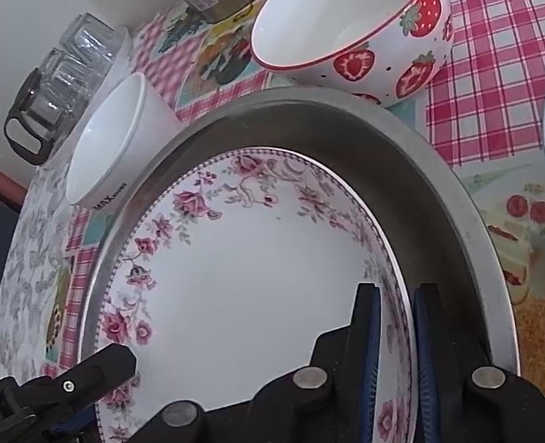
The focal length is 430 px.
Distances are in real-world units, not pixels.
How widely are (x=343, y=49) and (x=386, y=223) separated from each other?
82 mm

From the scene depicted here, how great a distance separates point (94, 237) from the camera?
0.40 meters

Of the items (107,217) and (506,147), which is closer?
(506,147)

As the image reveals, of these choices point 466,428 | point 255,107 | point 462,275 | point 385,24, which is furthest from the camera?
point 255,107

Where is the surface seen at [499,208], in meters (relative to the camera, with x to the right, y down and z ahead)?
(0.093, -0.004, 0.156)

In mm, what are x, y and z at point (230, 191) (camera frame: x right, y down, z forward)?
(-19, -13, 190)

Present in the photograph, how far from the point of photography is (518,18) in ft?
0.59

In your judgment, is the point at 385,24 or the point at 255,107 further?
the point at 255,107

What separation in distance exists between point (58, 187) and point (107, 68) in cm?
18.7

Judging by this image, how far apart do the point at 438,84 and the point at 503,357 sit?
0.531 ft

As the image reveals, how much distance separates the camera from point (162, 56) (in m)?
0.49

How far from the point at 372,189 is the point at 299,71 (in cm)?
7.7

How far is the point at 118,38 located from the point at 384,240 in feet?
2.08

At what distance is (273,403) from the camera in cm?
7.6

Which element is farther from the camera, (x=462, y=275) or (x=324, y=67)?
(x=324, y=67)

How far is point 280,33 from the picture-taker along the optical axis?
23.0 centimetres

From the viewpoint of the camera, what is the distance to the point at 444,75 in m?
0.20

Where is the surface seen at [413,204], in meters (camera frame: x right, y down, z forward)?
(0.041, -0.005, 0.118)

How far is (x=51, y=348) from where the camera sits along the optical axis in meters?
0.40

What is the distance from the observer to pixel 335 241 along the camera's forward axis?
156 mm

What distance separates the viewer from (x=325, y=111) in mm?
153

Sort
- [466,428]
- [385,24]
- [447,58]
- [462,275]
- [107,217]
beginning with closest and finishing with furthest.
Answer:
1. [466,428]
2. [462,275]
3. [385,24]
4. [447,58]
5. [107,217]

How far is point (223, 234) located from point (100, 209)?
0.17 meters
